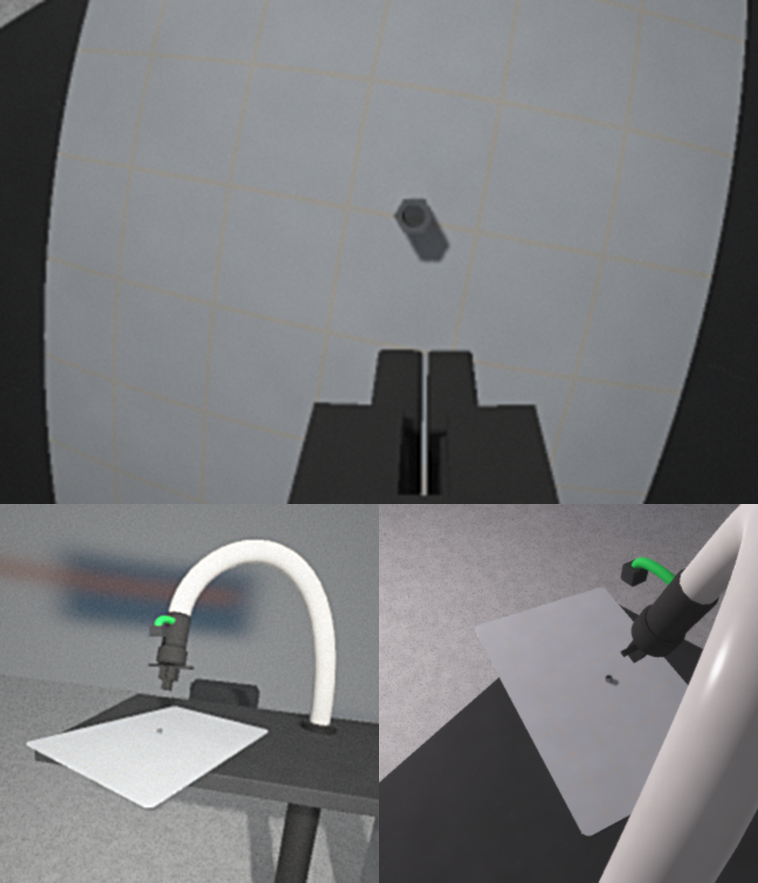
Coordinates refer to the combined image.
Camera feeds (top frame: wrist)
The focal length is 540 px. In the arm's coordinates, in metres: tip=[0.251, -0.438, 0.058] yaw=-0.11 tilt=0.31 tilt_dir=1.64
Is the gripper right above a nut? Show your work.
Nut: at (414, 228)
Going straight down, the gripper lands at: (439, 303)
Error right in the picture ~ -0.009 m
Error up in the picture ~ 0.029 m
Picture right, in the arm's axes = (cos(yaw), sin(yaw)) = (cos(-0.11), sin(-0.11)) = (0.994, -0.110)
Picture up, in the arm's axes = (-sin(yaw), cos(yaw)) = (0.110, 0.994)
Move = error right * picture right + error up * picture up = -0.009 * (0.994, -0.110) + 0.029 * (0.110, 0.994) = (-0.006, 0.030) m
Target = tip + move = (0.251, -0.438) + (-0.006, 0.030) = (0.245, -0.408) m
Distance to move = sqrt((-0.006)**2 + 0.030**2) = 0.031 m
Lined up (within 0.02 m)? 0.031 >= 0.02, so no
